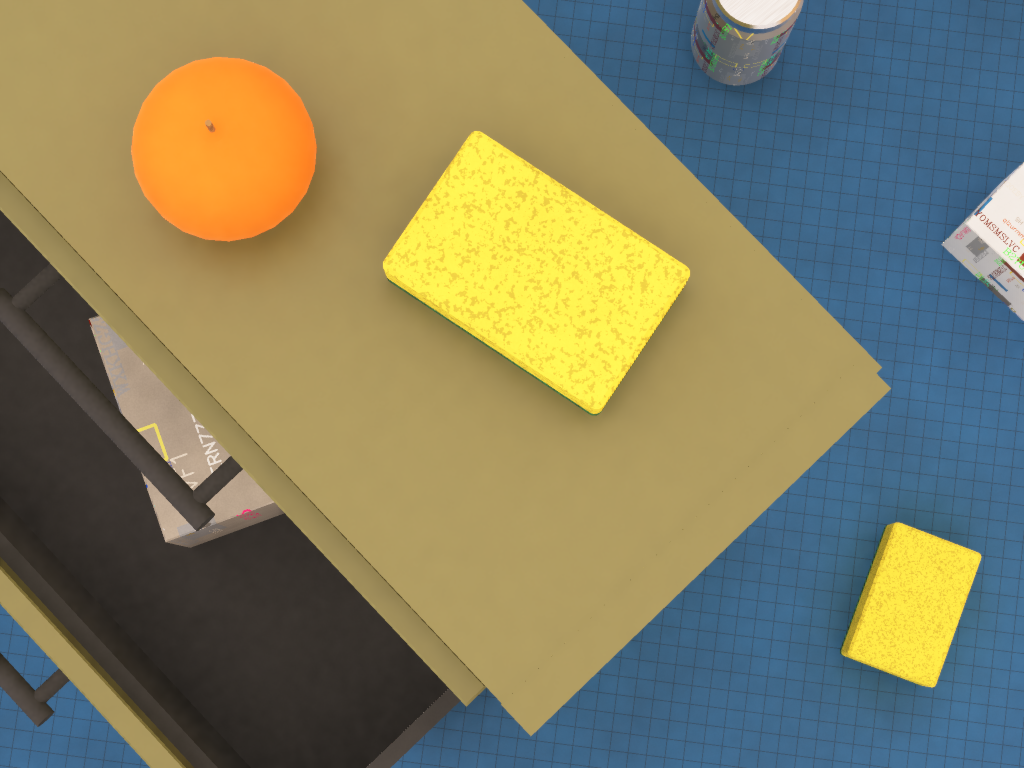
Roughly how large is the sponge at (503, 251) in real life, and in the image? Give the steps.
True span: about 10.4 cm
Edge pixels: (426, 200), (644, 344)
Span in pixels = sqrt((644 - 426)^2 + (344 - 200)^2) = 261 px
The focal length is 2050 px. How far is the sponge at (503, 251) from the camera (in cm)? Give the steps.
Depth = focal length * true span / span in pixels = 2050 * 10.4 / 261 = 81.7 cm
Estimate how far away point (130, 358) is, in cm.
99.9
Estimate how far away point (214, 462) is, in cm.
99.3
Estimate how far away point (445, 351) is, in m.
0.83
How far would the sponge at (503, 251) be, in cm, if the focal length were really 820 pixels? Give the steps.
Depth = focal length * true span / span in pixels = 820 * 10.4 / 261 = 32.7 cm
